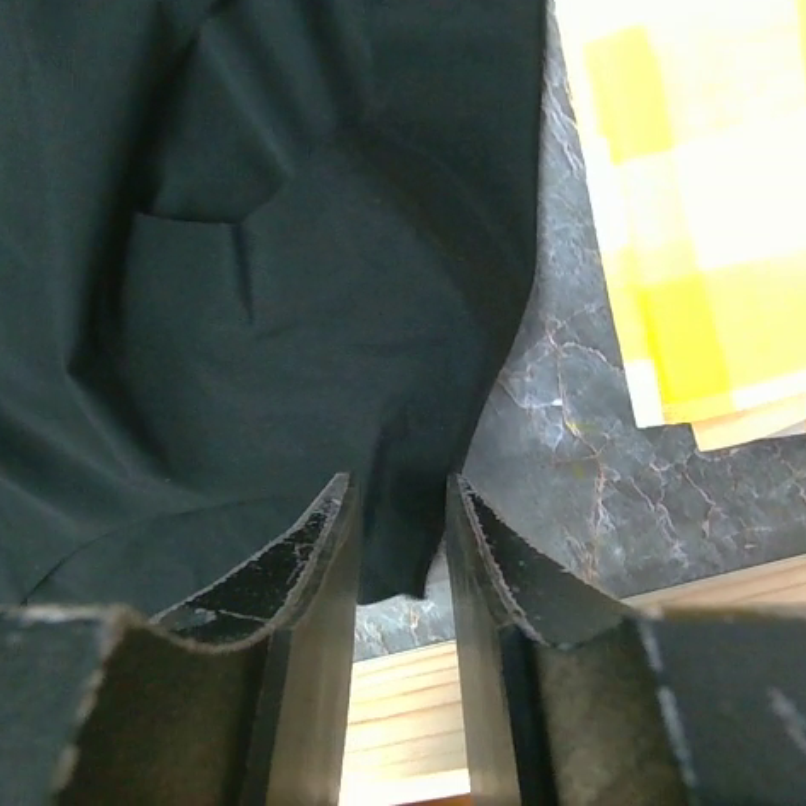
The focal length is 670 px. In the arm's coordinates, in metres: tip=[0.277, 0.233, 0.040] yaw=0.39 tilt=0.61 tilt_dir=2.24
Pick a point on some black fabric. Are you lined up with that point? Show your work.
Black fabric: at (208, 268)
Where the gripper would land, going straight down: (424, 451)
Offset right in the image ≈ -0.058 m
Offset up in the image ≈ 0.046 m
Image right, in the arm's axes = (cos(yaw), sin(yaw)) = (cos(0.39), sin(0.39)) = (0.925, 0.380)
Image up, in the arm's axes = (-sin(yaw), cos(yaw)) = (-0.380, 0.925)
Move = offset right × image right + offset up × image up = -0.058 × (0.925, 0.380) + 0.046 × (-0.380, 0.925) = (-0.071, 0.021) m
New position = tip + move = (0.277, 0.233) + (-0.071, 0.021) = (0.206, 0.254) m
Length of the move = √((-0.071)² + 0.021²) = 0.074 m
Lined up (within 0.02 m)? 0.074 ≥ 0.02, so no
